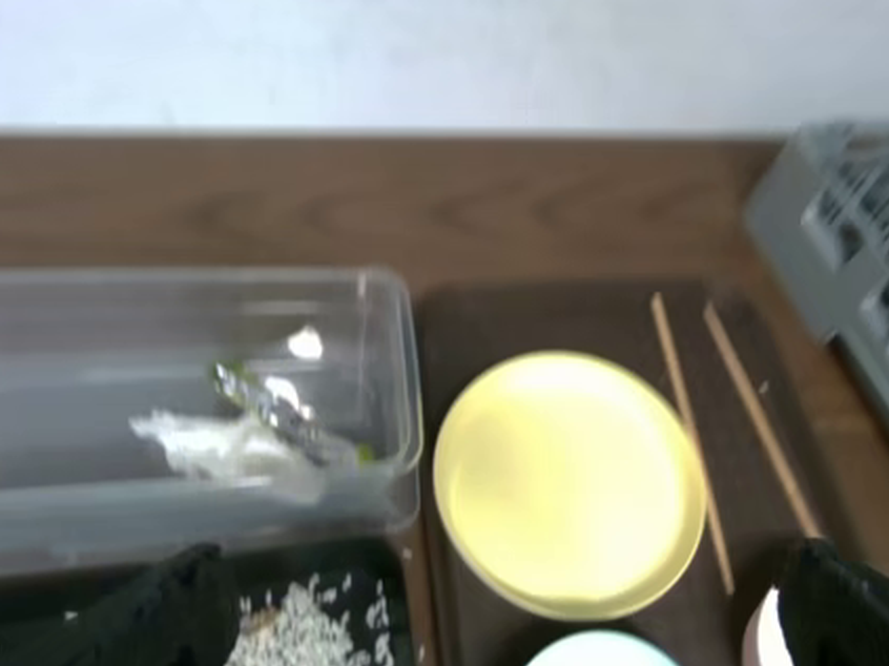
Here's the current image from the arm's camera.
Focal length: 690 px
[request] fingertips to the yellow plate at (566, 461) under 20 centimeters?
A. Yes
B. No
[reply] B
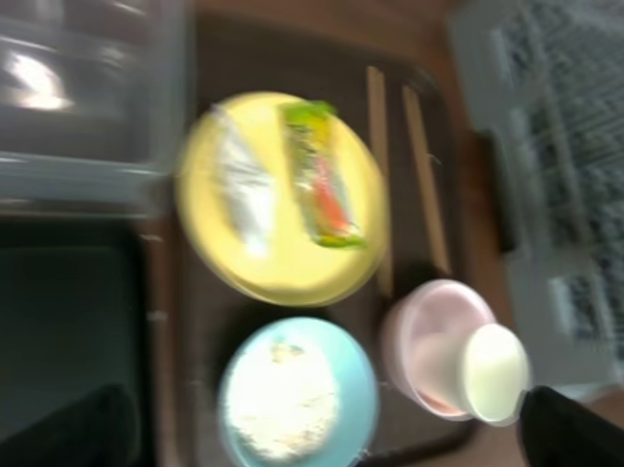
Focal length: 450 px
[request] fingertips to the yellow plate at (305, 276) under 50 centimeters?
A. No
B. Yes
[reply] B
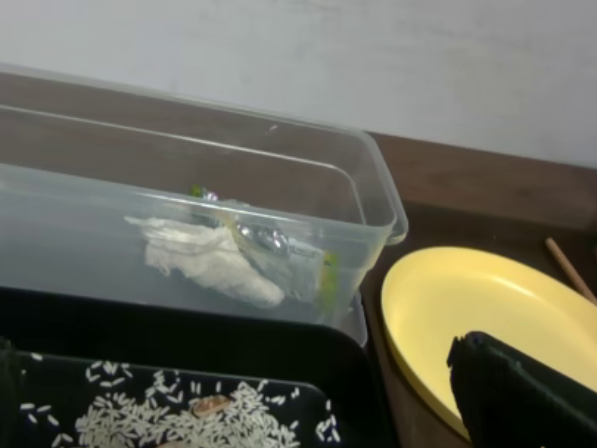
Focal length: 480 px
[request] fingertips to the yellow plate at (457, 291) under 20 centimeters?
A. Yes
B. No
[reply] B
